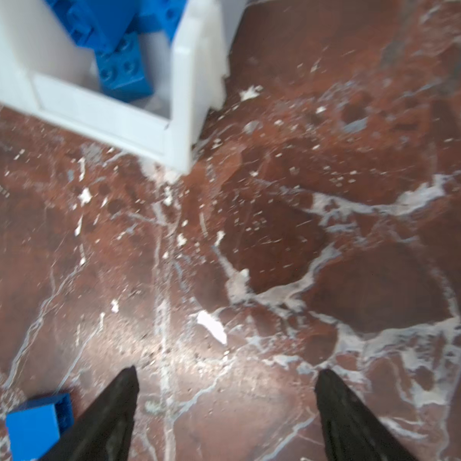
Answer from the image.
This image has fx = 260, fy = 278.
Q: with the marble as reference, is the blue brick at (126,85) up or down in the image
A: Up
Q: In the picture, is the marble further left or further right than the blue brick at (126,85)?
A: Right
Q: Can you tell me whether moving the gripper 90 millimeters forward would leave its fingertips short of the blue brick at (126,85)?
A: Yes
